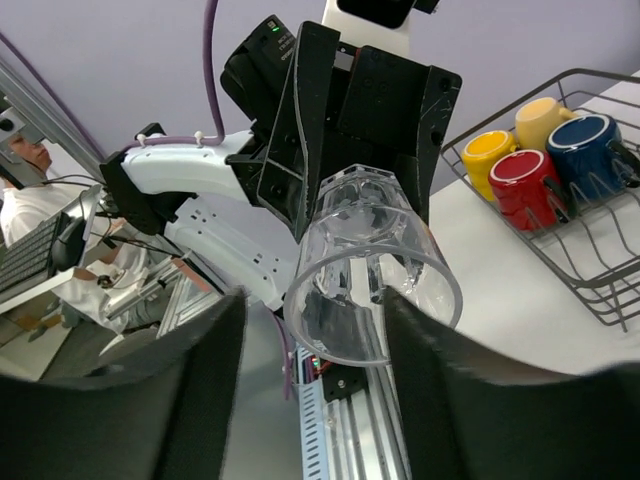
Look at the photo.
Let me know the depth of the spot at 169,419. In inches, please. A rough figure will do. Somewhere near 3 in.
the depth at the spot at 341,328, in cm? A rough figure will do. Its depth is about 15 cm.
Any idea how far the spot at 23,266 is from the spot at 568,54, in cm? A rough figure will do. 110 cm or so.
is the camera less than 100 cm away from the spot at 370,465 Yes
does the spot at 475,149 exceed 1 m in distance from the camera No
